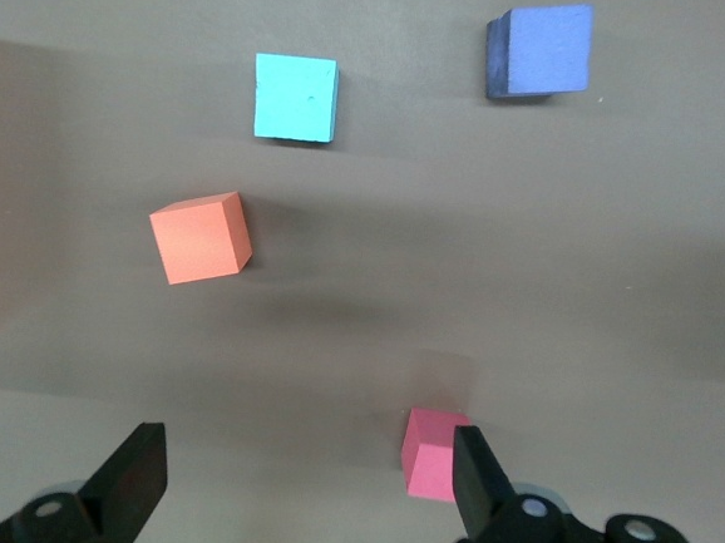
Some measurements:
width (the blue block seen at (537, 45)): 7.6 cm
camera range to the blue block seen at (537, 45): 34.7 cm
